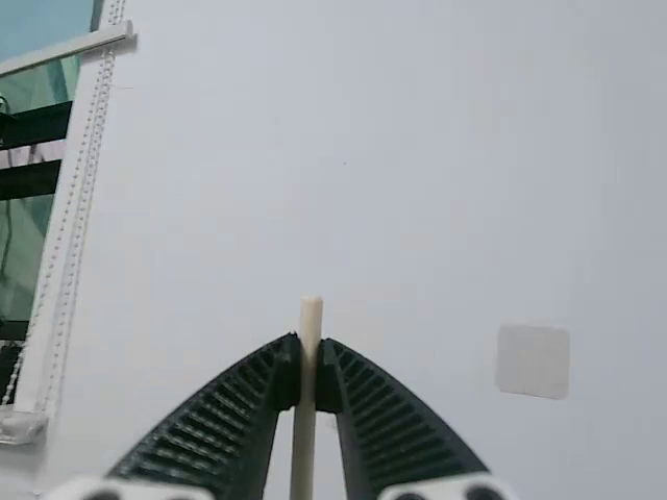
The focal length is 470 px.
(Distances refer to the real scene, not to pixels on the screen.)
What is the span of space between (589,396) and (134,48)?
2.041ft

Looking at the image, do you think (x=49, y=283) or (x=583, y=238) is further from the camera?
(x=49, y=283)

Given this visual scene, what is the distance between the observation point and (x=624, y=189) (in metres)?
0.395

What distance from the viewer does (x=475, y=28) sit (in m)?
0.473

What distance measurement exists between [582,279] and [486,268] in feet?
0.245

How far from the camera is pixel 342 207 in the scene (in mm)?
470

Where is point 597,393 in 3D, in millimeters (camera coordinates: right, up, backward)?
(209, -115, -370)

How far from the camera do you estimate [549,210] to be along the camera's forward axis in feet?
1.347

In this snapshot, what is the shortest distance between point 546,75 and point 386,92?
14.9 cm

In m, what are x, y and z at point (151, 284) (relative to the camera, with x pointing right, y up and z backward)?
(-0.191, -0.042, -0.510)

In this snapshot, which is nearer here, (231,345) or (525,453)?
(525,453)

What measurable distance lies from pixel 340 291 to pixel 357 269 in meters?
0.027

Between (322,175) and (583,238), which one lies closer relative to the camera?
(583,238)

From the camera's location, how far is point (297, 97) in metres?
0.512

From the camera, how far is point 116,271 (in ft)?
1.729

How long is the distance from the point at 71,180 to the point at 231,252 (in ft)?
0.800

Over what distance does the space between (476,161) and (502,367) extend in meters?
0.185

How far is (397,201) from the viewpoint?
0.455 m

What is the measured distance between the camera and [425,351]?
1.369 ft

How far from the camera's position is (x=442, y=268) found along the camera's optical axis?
0.428m

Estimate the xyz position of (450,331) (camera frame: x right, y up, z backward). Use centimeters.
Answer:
(10.6, -7.5, -41.4)
